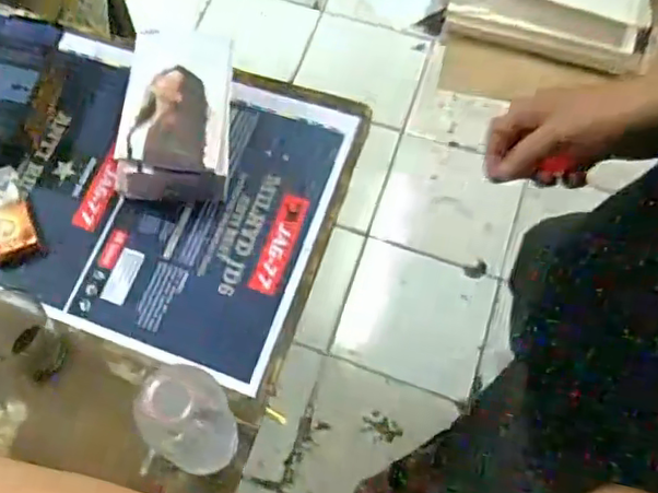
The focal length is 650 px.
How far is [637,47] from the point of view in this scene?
5.155 feet

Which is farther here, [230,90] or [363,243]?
[363,243]

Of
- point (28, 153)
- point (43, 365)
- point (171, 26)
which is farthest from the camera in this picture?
point (171, 26)

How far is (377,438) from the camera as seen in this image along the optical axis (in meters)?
1.28

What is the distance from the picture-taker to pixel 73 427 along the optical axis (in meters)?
0.58

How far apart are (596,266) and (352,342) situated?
1064 mm

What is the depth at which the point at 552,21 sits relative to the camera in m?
1.56

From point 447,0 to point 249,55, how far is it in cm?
47.3

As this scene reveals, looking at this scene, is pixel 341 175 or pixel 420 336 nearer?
pixel 341 175

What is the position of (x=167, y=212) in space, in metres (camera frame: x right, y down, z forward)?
(-0.174, -0.037, 0.679)

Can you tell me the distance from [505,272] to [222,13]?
0.91 m

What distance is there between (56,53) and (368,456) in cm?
93.3

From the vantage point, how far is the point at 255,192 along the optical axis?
2.276 feet

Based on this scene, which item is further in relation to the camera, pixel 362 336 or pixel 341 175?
pixel 362 336

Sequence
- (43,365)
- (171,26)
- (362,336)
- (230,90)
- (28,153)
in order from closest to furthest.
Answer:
(43,365)
(28,153)
(230,90)
(362,336)
(171,26)

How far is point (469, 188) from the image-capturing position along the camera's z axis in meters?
1.51

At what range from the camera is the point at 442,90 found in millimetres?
1624

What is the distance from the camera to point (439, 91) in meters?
1.62

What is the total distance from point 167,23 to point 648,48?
105.8 cm

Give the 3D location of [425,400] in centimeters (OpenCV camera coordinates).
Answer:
(18.0, 30.2, 131.1)

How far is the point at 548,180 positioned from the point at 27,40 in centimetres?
54.3

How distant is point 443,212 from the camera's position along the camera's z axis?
4.881 feet

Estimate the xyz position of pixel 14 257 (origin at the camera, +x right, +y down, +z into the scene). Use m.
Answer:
(-0.330, 0.011, 0.634)
